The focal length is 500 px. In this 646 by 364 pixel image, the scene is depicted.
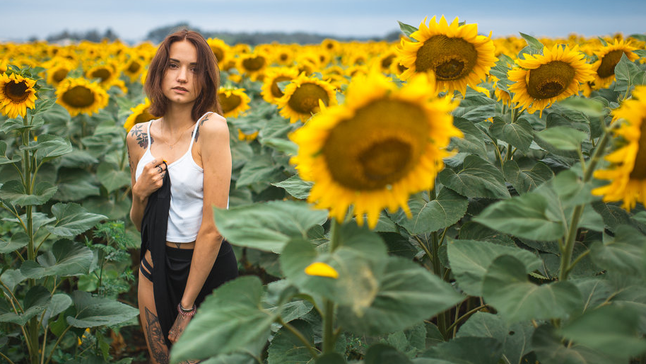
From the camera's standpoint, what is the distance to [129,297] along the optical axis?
14.6ft

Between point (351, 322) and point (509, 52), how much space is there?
985 centimetres

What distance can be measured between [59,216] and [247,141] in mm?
3093

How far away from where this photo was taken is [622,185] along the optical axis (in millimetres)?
1195

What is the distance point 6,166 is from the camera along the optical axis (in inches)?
157

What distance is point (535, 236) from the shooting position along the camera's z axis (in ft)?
4.19

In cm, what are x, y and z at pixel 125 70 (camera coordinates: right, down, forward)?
(-328, -185, 816)

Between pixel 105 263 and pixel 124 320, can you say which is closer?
pixel 124 320

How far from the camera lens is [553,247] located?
2.26m

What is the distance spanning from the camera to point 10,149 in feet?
16.7

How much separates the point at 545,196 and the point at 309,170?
2.35ft

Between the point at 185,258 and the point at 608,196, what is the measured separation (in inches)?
81.7

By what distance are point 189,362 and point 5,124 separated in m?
1.60

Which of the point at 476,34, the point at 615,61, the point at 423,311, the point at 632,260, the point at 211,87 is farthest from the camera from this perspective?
the point at 615,61

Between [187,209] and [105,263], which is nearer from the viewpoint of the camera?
[187,209]

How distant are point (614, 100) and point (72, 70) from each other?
6.38 meters

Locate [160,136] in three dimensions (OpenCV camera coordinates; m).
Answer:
(-0.96, -0.27, 2.90)

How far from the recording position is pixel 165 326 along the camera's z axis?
104 inches

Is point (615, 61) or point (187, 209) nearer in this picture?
point (187, 209)

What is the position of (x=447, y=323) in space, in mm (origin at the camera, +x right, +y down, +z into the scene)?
(642, 734, 2658)

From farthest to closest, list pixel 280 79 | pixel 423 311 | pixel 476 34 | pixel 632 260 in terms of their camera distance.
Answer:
pixel 280 79
pixel 476 34
pixel 632 260
pixel 423 311

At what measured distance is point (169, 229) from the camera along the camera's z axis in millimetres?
2710

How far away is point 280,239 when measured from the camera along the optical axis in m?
1.17
